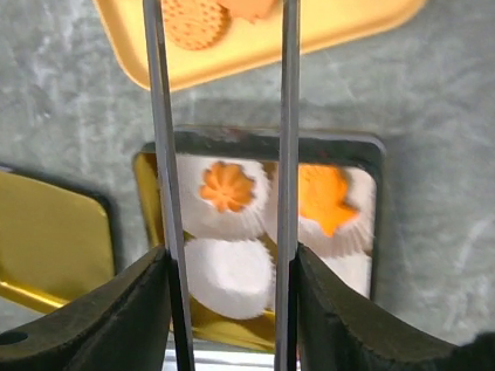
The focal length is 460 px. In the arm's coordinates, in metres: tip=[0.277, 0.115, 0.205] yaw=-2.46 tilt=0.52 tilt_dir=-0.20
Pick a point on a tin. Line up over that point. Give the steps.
Tin: pixel (228, 137)
Spot straight below the gripper: (342, 100)
Error right in the image ≈ -0.074 m
Error up in the image ≈ -0.028 m
Image right, in the arm's axes = (cos(yaw), sin(yaw)) = (cos(-2.46), sin(-2.46)) = (-0.777, -0.630)
Image up, in the arm's axes = (-sin(yaw), cos(yaw)) = (0.630, -0.777)
Move = error right × image right + error up × image up = -0.074 × (-0.777, -0.630) + (-0.028) × (0.630, -0.777) = (0.040, 0.068) m
Goal = tip + move = (0.277, 0.115) + (0.040, 0.068) = (0.317, 0.183) m
Distance to move = √(0.040² + 0.068²) = 0.079 m
Lined up before the move (within 0.02 m)? 0.079 ≥ 0.02, so no
